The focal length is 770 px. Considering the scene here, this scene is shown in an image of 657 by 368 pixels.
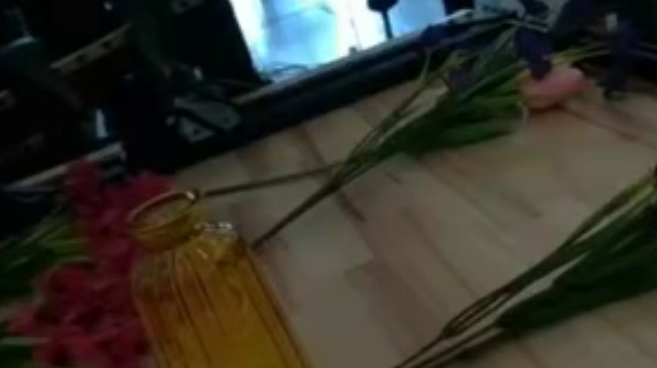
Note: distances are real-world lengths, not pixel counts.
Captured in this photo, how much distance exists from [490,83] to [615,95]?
0.303ft

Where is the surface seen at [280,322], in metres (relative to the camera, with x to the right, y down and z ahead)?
(-0.022, 0.063, 0.344)

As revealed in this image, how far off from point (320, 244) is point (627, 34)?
1.022 feet

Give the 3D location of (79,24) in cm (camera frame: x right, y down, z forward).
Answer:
(-16.9, -10.7, 53.5)

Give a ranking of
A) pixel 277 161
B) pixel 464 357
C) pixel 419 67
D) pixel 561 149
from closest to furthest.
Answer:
pixel 464 357 < pixel 561 149 < pixel 277 161 < pixel 419 67

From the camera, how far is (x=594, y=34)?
2.144 ft

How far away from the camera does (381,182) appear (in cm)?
55.9

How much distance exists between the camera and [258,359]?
33.0cm

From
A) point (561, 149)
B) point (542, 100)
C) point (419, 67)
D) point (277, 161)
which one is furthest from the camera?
point (419, 67)

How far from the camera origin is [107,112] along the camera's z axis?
712 mm

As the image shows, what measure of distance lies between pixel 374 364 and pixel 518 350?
6.9 centimetres

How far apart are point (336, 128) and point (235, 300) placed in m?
0.394

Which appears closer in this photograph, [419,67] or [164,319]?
[164,319]

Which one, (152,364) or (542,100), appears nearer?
(152,364)

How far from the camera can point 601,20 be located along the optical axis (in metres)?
0.677

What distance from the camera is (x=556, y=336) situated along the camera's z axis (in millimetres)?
343

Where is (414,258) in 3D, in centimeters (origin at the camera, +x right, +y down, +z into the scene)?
(5.0, 4.4, 44.5)

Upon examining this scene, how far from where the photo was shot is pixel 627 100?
558 mm

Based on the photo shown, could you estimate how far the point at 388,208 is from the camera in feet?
1.691

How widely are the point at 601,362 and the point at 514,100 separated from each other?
30.1 centimetres

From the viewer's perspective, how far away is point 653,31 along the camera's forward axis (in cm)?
70.3

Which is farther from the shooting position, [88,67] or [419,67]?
[419,67]

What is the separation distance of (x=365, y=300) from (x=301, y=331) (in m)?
0.039
